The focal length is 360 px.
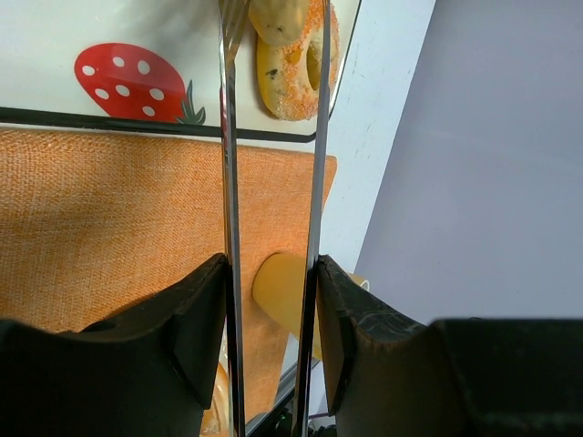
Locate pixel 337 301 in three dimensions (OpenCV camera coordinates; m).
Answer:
(0.015, 0.022, 0.098)

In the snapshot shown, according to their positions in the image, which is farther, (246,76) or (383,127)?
(383,127)

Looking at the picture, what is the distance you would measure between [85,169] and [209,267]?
88 millimetres

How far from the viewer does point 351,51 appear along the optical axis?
0.393 m

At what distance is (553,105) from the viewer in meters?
0.599

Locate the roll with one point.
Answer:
[283, 18]

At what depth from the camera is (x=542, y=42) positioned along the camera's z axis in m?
0.594

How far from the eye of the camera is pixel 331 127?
1.361 feet

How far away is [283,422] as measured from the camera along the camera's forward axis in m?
0.604

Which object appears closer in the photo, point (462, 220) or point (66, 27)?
point (66, 27)

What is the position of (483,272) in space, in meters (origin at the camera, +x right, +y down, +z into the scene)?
(0.386, 0.099, 0.690)

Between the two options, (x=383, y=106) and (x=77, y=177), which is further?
(x=383, y=106)

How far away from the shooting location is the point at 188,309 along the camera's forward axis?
0.094m

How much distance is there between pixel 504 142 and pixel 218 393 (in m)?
0.643

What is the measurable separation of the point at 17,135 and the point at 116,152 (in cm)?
4.4

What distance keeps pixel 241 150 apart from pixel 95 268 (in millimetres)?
128

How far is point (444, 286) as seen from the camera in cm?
72.9

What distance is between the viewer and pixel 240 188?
282mm
